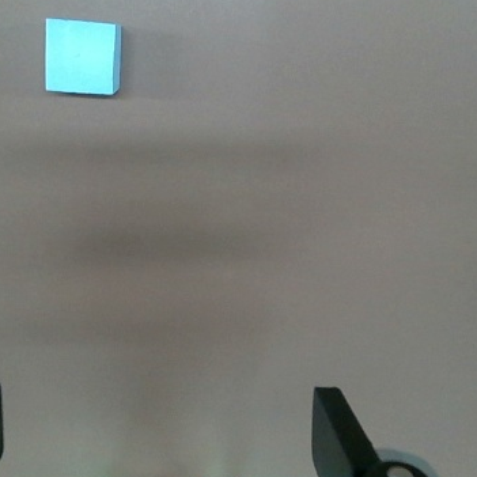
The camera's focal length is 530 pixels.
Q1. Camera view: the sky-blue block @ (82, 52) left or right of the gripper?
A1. left

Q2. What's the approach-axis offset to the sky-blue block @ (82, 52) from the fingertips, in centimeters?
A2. 31.1

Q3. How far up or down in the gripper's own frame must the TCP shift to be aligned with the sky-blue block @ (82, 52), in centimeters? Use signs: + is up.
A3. 16.3

